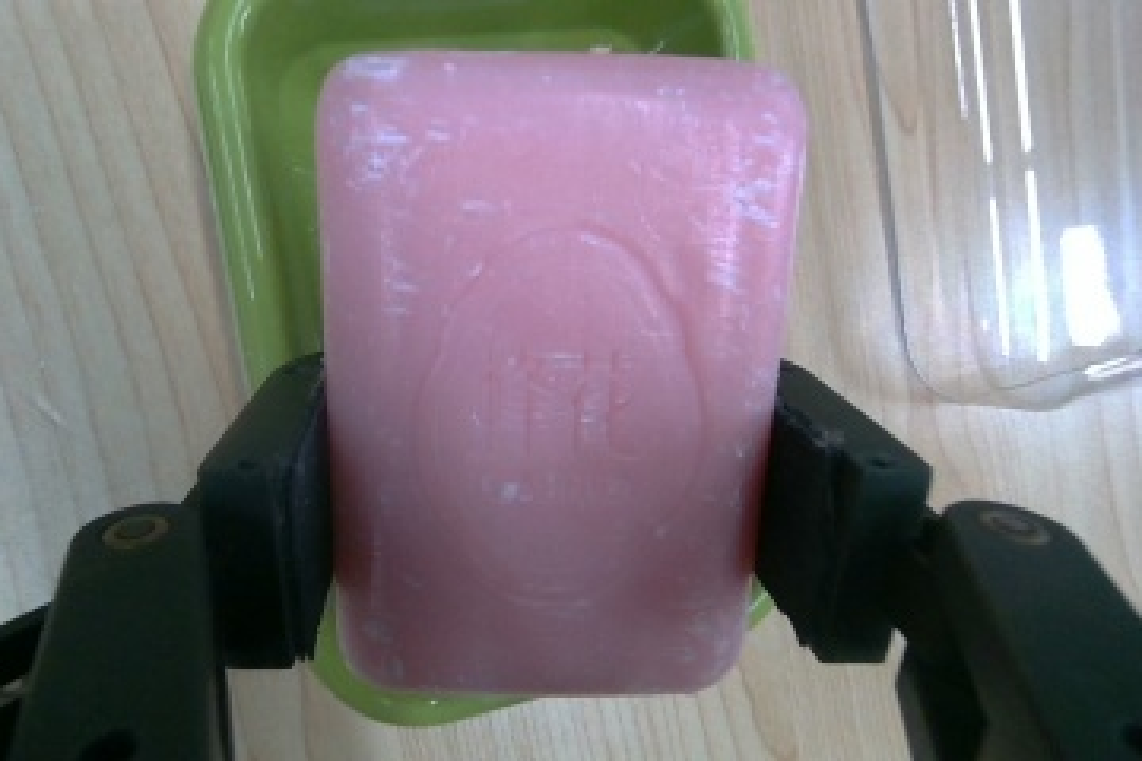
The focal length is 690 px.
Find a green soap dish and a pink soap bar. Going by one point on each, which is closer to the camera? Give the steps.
Green soap dish: at (274, 42), depth ~ 10.7 cm
Pink soap bar: at (556, 188), depth ~ 6.4 cm
Comparison: 6.4 < 10.7
Answer: pink soap bar
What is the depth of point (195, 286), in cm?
13.5
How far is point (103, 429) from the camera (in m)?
0.133
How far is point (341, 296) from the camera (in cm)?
6.8
